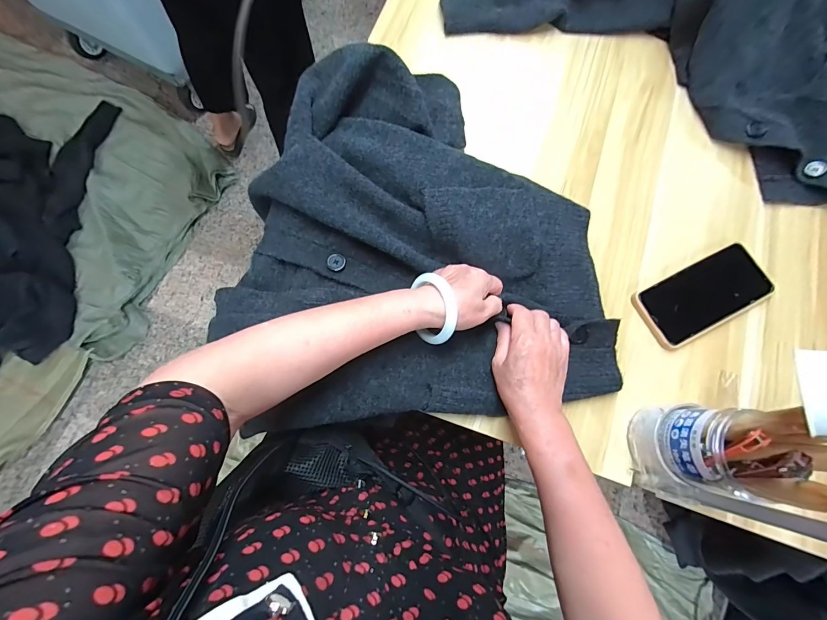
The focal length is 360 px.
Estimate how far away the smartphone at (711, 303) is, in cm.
43.5
